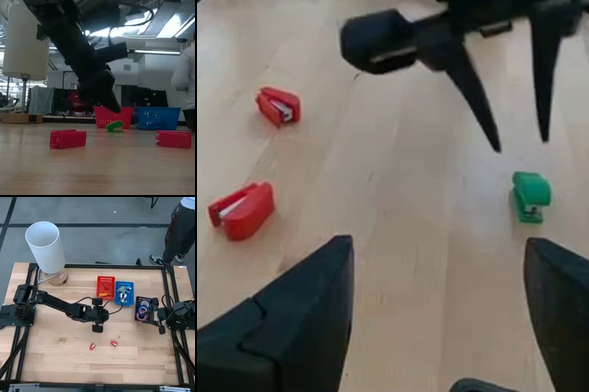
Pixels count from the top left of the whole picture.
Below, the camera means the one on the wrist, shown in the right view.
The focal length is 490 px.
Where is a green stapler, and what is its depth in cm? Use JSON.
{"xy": [529, 194], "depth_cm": 32.5}
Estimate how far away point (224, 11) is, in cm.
58.0
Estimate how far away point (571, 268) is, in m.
0.087
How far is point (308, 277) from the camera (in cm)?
8.2
